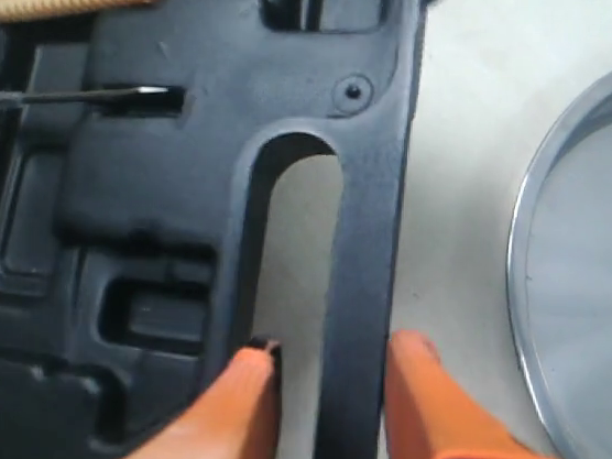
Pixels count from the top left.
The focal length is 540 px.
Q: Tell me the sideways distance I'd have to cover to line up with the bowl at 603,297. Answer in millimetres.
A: 132 millimetres to the right, roughly.
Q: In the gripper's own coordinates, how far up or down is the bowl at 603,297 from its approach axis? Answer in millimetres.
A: It's 52 millimetres down in the gripper's frame.
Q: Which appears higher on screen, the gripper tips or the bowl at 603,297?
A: In the picture, the bowl at 603,297 appears higher than the gripper tips.
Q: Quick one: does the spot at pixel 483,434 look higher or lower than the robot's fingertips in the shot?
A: In the shot, the spot at pixel 483,434 appears lower than the robot's fingertips.
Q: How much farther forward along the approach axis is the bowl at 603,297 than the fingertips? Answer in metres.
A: 0.135 metres along the approach axis.
